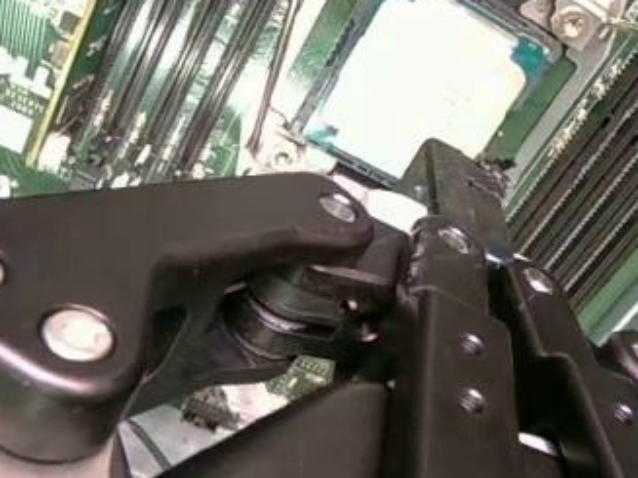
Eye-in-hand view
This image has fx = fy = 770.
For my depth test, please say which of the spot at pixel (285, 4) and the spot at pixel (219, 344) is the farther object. spot at pixel (285, 4)
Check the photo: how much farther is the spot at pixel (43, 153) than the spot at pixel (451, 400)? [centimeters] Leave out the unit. 12.3
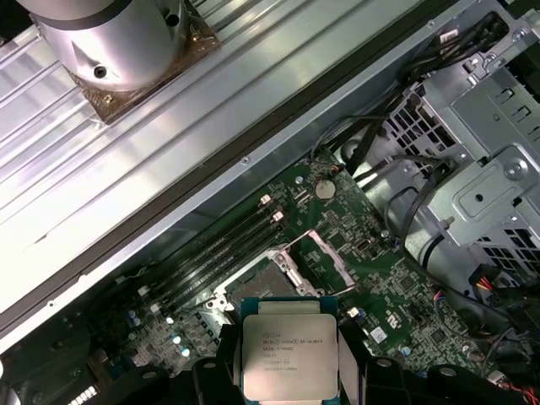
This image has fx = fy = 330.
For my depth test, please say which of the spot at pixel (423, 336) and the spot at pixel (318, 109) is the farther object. spot at pixel (423, 336)
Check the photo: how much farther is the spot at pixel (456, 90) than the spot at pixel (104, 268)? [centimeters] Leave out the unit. 7.2
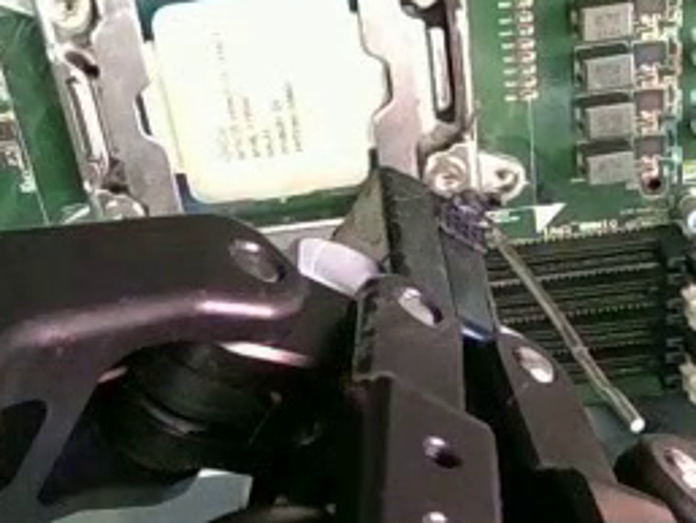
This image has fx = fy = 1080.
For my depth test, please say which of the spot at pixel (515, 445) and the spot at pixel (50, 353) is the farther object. spot at pixel (515, 445)
